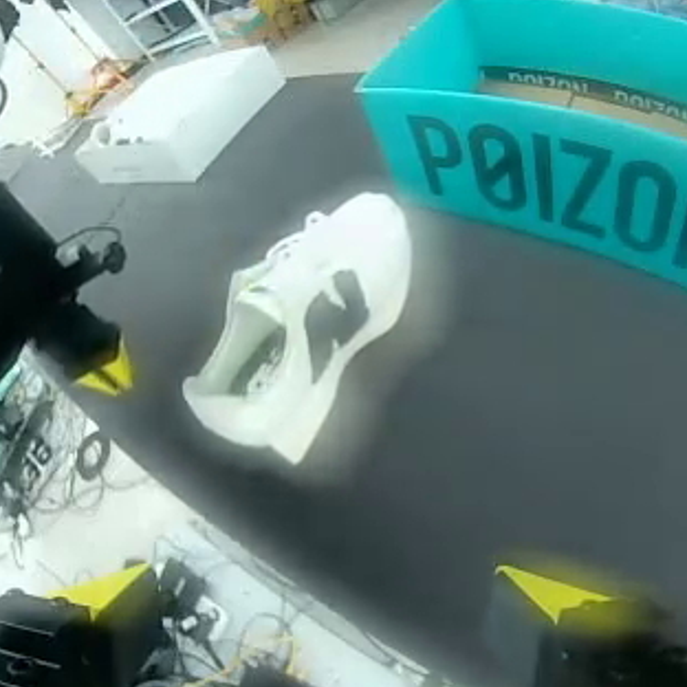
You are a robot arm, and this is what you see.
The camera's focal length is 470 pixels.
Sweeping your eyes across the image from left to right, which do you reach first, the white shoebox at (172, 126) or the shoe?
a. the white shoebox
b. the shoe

a.

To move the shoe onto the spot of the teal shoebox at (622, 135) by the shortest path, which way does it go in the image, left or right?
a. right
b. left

a.

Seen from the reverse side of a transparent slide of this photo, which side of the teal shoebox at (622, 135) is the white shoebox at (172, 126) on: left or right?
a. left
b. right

b.

